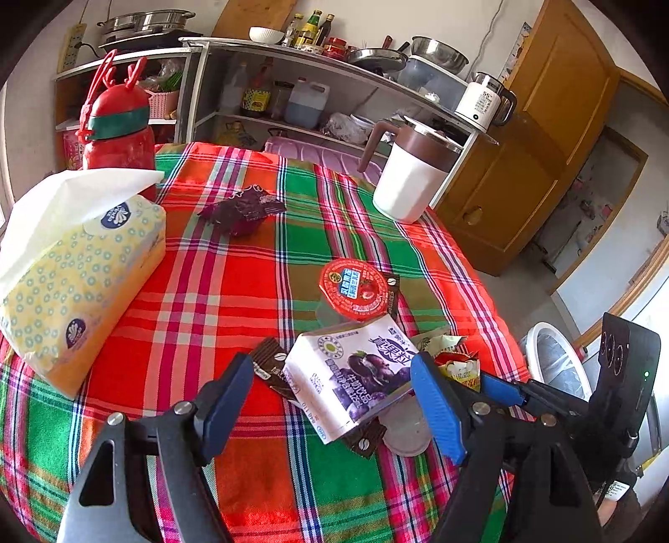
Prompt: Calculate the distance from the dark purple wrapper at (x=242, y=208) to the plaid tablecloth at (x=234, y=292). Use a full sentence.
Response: Between the dark purple wrapper at (x=242, y=208) and the plaid tablecloth at (x=234, y=292), the distance is 2.6 inches.

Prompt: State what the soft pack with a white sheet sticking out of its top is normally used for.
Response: It holds tissues for wiping hands, faces or small spills.

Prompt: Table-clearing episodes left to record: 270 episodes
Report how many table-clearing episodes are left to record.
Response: 270 episodes

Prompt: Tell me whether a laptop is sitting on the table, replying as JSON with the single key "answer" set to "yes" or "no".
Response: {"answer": "no"}

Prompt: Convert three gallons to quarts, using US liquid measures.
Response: 12 quarts

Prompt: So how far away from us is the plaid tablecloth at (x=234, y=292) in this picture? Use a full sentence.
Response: From the viewpoint of this photo, the plaid tablecloth at (x=234, y=292) is 6.9 inches away.

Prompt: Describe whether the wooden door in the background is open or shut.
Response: The wooden door is open.

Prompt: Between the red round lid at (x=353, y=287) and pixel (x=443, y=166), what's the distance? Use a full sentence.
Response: distance from the red round lid at (x=353, y=287) to pixel (x=443, y=166) is roughly 9.0 inches

